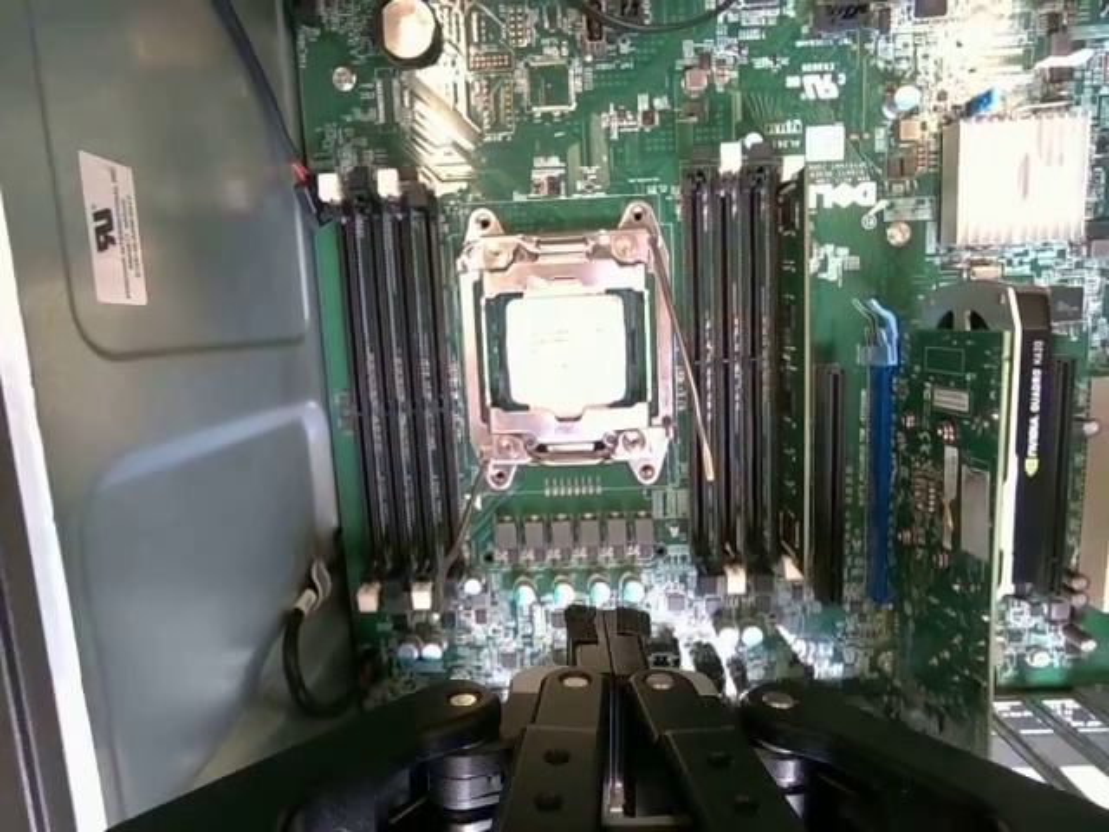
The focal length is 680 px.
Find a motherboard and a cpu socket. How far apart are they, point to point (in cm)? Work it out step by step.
Motherboard: at (714, 311), depth ≈ 24.8 cm
Cpu socket: at (567, 328), depth ≈ 24.4 cm
Offset across the image ≈ 5.4 cm
Depth offset = 24.8 − 24.4 = 0.4 cm
Straight-line distance = √(offset across the image² + depth offset²) = √(5.4² + 0.4²) = 5.4 cm
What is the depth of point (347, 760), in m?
0.08
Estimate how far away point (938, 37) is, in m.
0.23
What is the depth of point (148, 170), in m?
0.16
